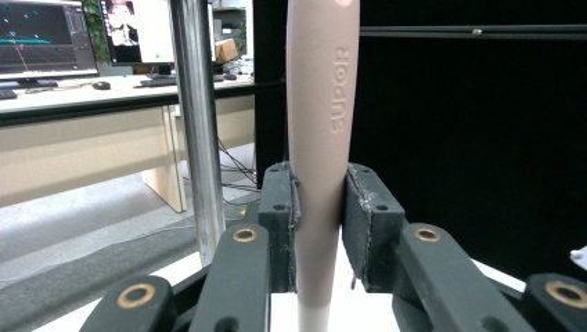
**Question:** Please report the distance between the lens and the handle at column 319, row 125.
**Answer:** around 0.086 metres

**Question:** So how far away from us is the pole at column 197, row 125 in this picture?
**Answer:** around 0.162 metres

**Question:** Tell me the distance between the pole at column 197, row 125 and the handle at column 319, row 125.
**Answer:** around 0.097 metres

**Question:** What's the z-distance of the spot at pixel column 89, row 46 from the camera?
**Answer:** around 1.577 metres

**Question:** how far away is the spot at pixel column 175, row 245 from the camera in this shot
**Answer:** around 1.581 metres

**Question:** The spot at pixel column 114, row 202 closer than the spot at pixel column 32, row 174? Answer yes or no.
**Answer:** no

